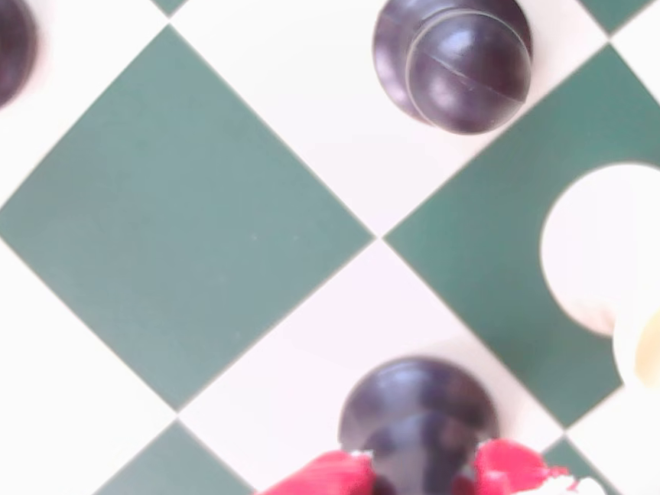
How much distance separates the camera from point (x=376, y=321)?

From the viewpoint of this photo, point (x=376, y=321) is 0.119 meters away.

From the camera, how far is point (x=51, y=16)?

The estimated depth of point (x=51, y=16) from the camera is 0.109 meters.

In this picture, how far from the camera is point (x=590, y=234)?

In this image, the depth of point (x=590, y=234) is roughly 0.110 meters.

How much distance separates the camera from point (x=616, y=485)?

In camera coordinates, point (x=616, y=485) has a depth of 0.124 meters.

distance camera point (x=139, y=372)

Point (x=139, y=372) is at a depth of 0.123 meters.

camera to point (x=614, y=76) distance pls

The range from the camera to point (x=614, y=76) is 0.107 meters.

